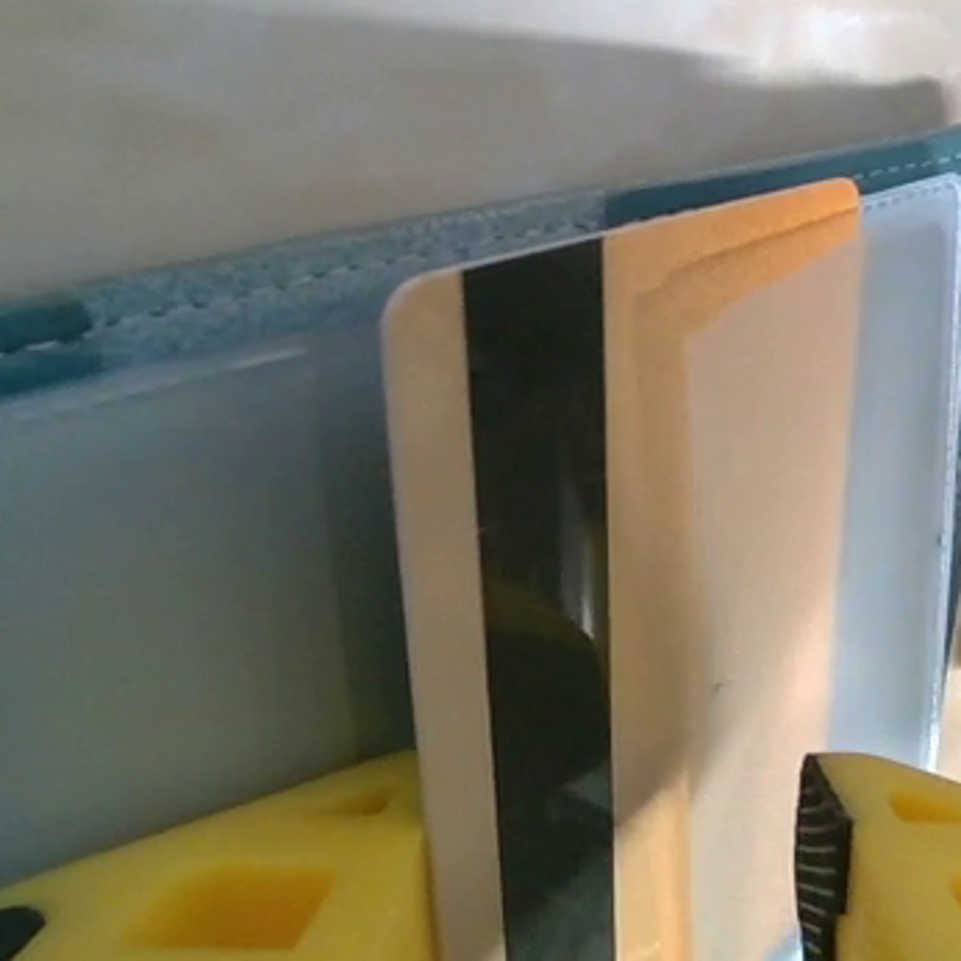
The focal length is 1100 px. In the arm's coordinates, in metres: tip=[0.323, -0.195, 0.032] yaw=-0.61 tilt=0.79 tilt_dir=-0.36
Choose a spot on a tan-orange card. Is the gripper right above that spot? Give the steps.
Tan-orange card: at (723, 534)
Where the gripper would land: (643, 802)
Offset right in the picture: about 0.012 m
Offset up in the picture: about 0.022 m
Picture right, in the arm's axes = (cos(yaw), sin(yaw)) = (cos(-0.61), sin(-0.61)) = (0.820, -0.573)
Picture up, in the arm's axes = (-sin(yaw), cos(yaw)) = (0.573, 0.820)
Move = offset right * picture right + offset up * picture up = 0.012 * (0.820, -0.573) + 0.022 * (0.573, 0.820) = (0.022, 0.011) m
New position = tip + move = (0.323, -0.195) + (0.022, 0.011) = (0.345, -0.184) m
Length of the move = sqrt(0.022^2 + 0.011^2) = 0.025 m
Lined up (within 0.02 m)? 0.025 >= 0.02, so no
